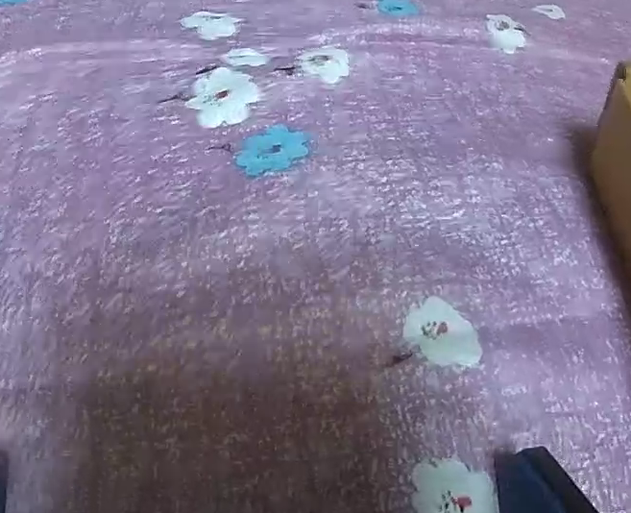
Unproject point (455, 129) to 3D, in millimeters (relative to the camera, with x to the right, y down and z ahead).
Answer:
(44, -40, 179)

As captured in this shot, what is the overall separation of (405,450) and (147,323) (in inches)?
2.48

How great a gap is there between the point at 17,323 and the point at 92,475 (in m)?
0.042

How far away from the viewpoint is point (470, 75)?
198 mm

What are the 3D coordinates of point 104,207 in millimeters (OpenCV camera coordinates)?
(-55, -13, 148)

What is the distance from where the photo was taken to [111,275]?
0.135 meters

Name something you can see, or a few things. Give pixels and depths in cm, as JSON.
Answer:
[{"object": "purple flowered tablecloth", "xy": [162, 171], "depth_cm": 15.7}]

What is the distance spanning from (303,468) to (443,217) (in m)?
0.078

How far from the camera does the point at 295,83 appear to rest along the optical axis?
0.184 m

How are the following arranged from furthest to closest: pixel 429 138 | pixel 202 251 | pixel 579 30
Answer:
pixel 579 30, pixel 429 138, pixel 202 251

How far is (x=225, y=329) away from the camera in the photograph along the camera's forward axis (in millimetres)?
129

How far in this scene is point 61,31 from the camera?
198 millimetres

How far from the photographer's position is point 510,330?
13.6cm

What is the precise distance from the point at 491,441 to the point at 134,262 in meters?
0.092

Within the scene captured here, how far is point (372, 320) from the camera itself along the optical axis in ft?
0.440

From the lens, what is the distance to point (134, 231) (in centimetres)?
14.4

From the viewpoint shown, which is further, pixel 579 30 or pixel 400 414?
pixel 579 30

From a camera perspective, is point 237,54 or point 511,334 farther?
point 237,54
